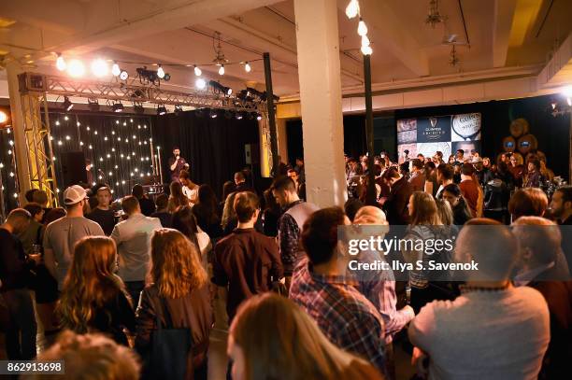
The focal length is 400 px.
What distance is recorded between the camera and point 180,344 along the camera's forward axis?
6.33 ft

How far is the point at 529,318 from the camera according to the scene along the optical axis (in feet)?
4.63

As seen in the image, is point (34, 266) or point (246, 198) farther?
point (34, 266)

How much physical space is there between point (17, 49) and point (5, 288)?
15.4 ft

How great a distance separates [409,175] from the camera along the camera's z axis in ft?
24.8

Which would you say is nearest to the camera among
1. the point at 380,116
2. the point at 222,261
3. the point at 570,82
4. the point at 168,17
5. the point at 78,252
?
the point at 78,252

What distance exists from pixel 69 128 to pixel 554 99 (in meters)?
13.2

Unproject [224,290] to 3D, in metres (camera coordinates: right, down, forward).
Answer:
(-0.51, 0.83, 3.34)

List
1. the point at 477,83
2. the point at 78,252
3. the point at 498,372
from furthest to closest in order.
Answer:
the point at 477,83 > the point at 78,252 > the point at 498,372

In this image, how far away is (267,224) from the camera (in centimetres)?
399

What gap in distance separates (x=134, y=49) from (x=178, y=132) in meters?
6.48

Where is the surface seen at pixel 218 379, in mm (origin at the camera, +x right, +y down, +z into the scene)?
(-493, 1381, 2938)

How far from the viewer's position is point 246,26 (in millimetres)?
5750

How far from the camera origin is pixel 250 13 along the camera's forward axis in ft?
18.9

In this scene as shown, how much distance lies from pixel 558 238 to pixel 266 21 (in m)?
5.39

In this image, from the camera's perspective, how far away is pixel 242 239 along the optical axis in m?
2.59

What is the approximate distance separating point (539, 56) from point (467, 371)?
10.7m

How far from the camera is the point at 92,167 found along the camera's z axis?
11.3m

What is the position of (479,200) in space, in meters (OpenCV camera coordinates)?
(2.40, 0.13, 4.98)

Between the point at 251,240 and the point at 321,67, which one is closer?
the point at 251,240

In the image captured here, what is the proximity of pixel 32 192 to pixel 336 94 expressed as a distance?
380 centimetres

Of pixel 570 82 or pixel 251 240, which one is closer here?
pixel 251 240

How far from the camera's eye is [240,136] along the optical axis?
1423cm
